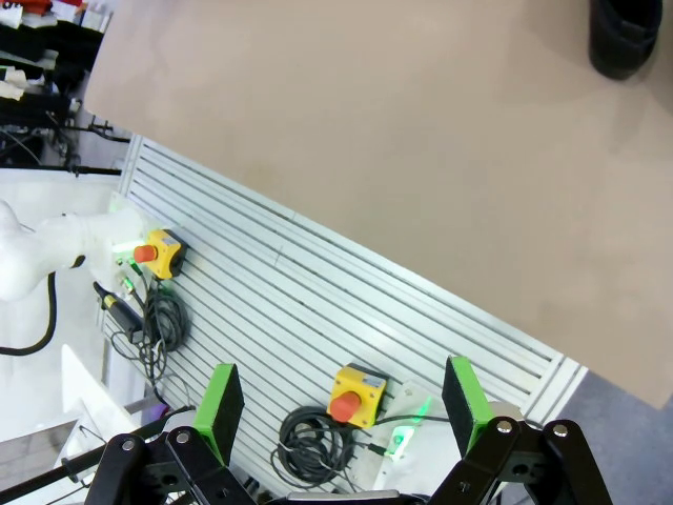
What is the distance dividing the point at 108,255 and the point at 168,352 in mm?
269

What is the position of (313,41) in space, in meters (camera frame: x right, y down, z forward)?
(-0.030, -0.287, 0.446)

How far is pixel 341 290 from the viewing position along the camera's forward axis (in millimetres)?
618

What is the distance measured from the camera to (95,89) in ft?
2.243

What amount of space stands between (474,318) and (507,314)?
5.87 inches

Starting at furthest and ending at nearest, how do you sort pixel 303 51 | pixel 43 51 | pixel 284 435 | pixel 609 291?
1. pixel 43 51
2. pixel 284 435
3. pixel 303 51
4. pixel 609 291

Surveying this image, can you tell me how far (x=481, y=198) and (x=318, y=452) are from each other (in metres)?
0.522

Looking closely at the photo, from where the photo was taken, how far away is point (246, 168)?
509 millimetres

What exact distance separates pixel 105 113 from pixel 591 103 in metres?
0.846

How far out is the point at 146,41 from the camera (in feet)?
1.946

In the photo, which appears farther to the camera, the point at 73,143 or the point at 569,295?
the point at 73,143

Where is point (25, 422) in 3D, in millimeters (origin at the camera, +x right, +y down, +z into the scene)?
(-1927, 1006, 1634)

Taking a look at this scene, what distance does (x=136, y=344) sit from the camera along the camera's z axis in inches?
33.17

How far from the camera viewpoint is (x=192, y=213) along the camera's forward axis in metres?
0.749

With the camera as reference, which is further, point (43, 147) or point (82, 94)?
point (43, 147)

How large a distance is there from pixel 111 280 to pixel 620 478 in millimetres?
1859

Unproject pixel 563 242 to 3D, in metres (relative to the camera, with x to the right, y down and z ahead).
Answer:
(0.236, -0.018, 0.349)

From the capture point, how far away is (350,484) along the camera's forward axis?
620 mm

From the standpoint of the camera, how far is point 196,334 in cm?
77.8

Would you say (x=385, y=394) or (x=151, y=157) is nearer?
(x=385, y=394)

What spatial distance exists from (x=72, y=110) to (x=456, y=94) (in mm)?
3053

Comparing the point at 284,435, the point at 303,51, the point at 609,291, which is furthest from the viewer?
the point at 284,435

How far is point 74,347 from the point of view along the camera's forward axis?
1.920m
